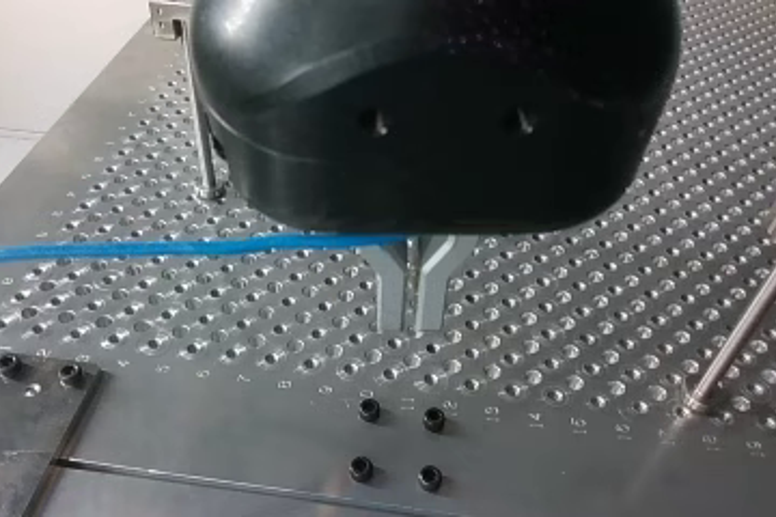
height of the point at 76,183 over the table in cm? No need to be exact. 0
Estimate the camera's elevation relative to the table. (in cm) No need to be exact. 26
